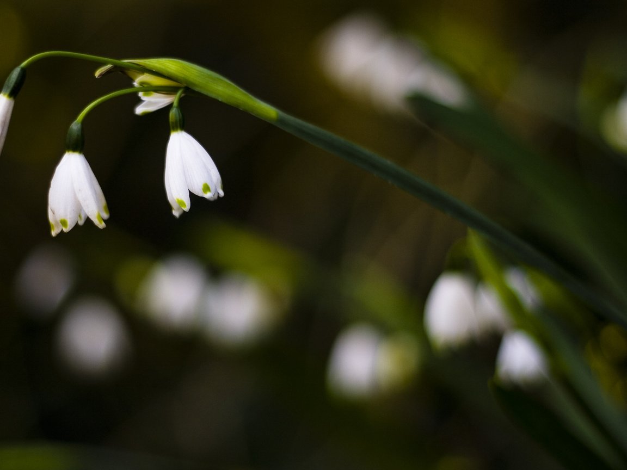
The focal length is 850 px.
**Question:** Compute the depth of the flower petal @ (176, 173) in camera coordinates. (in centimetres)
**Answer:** Roughly 17.9 cm.

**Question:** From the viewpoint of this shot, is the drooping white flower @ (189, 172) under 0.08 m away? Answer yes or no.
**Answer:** No.

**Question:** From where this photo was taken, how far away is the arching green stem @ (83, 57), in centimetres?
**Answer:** That's 16.1 cm.

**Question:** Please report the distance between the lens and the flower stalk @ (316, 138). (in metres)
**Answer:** It's 0.166 m away.

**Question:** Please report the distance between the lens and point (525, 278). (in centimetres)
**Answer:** Its depth is about 25.8 cm.

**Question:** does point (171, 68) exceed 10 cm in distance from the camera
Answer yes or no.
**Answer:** Yes.

